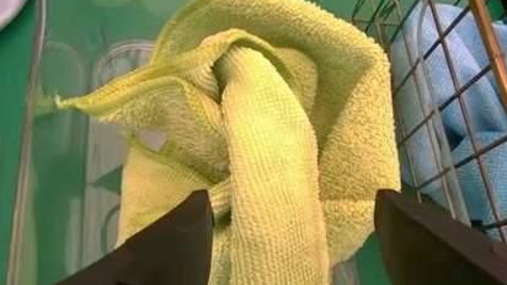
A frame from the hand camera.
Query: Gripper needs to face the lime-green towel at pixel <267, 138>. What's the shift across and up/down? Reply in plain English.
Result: Shift 0.5cm left and 0.8cm up.
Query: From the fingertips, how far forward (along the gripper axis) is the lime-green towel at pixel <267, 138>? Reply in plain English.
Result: That'd be 4.2cm.
